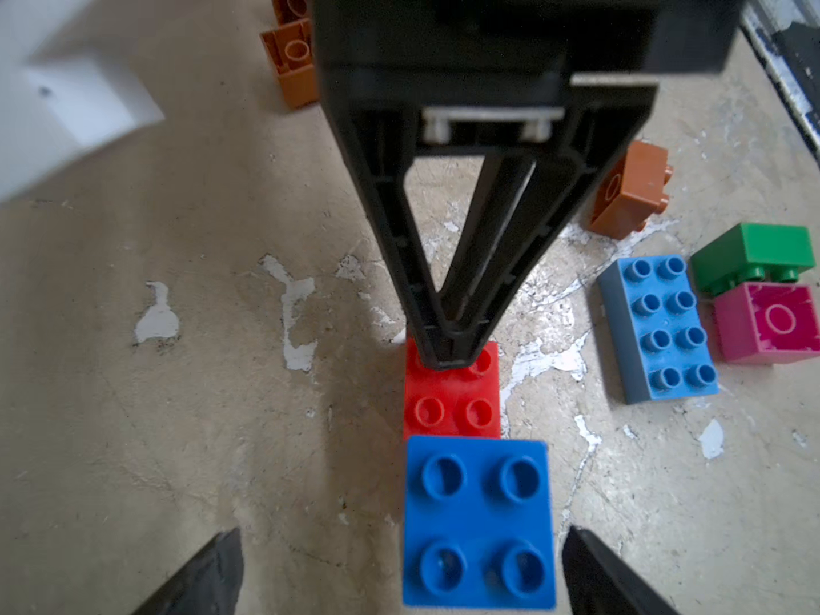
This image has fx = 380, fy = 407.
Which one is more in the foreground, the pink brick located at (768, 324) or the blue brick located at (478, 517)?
the blue brick
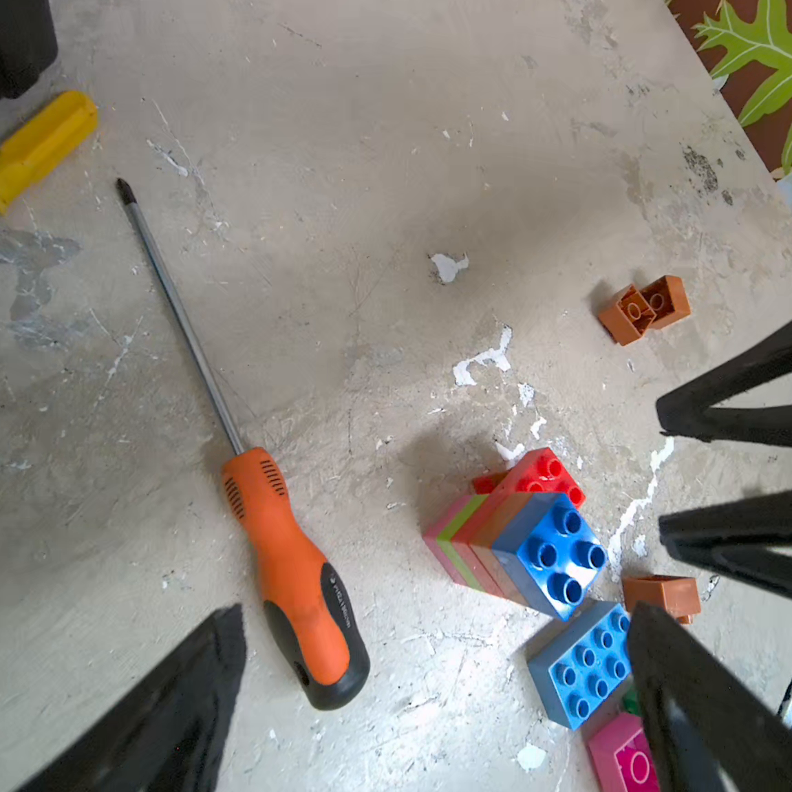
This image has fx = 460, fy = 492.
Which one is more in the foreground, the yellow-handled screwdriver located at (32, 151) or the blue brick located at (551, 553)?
the blue brick
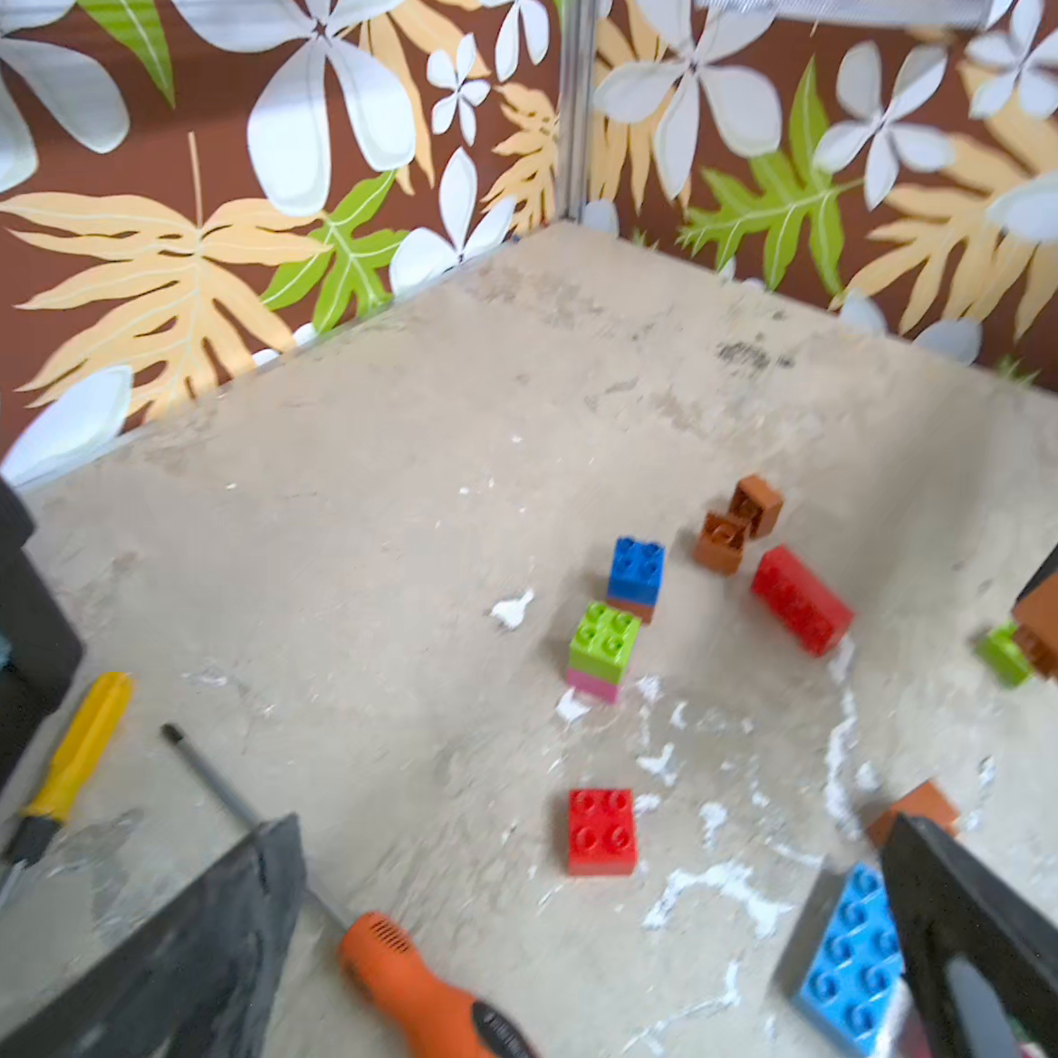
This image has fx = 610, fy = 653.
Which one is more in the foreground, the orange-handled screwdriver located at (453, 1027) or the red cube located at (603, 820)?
the orange-handled screwdriver
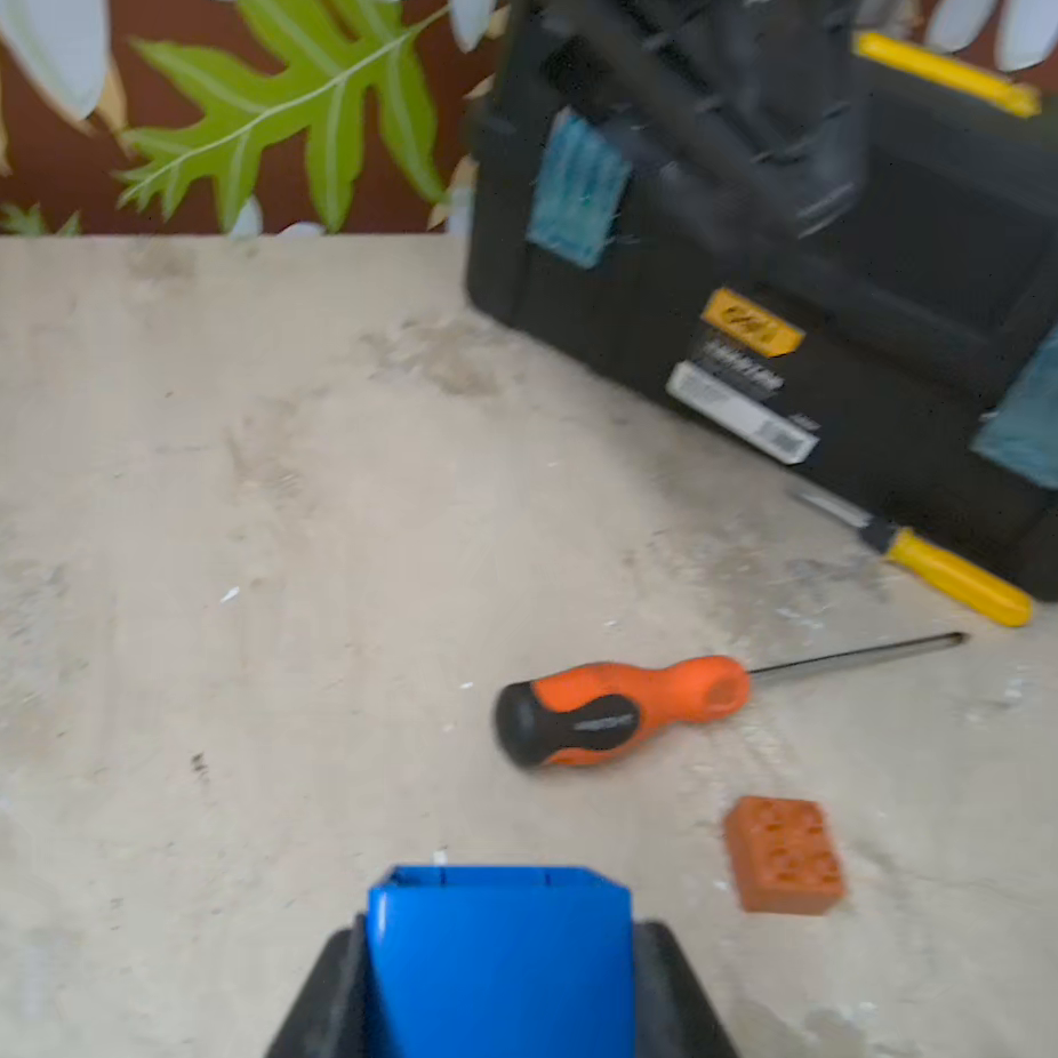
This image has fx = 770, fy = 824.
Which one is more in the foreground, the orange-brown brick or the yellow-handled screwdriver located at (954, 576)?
the orange-brown brick
